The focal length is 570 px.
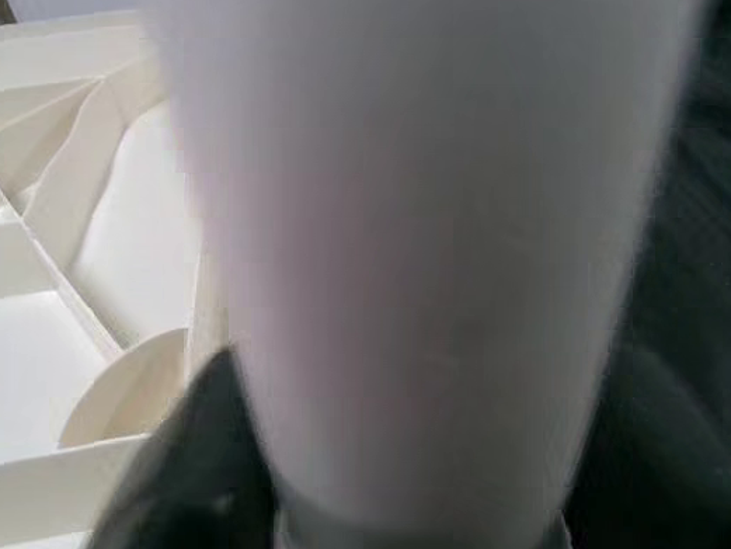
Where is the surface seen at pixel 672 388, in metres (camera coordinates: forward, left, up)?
(0.063, -0.034, -0.013)

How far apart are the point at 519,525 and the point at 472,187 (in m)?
0.035

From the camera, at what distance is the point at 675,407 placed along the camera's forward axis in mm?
60

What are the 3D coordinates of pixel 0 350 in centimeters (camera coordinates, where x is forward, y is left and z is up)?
(21.7, 14.1, -2.9)

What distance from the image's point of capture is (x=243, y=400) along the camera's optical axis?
6.4 centimetres

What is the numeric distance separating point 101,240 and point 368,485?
0.245m

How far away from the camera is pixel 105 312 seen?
22.2 cm

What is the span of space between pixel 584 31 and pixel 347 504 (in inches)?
1.97

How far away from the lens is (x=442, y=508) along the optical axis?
0.055 meters

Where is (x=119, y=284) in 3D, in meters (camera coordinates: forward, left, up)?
(0.237, 0.103, -0.004)

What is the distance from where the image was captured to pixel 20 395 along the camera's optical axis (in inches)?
7.75

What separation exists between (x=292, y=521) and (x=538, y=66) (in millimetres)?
53

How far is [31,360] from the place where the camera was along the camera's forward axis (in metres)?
0.210

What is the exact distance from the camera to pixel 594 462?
0.200ft

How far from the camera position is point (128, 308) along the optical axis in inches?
8.77

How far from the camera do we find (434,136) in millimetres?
48

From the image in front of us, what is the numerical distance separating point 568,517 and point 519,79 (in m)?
0.048
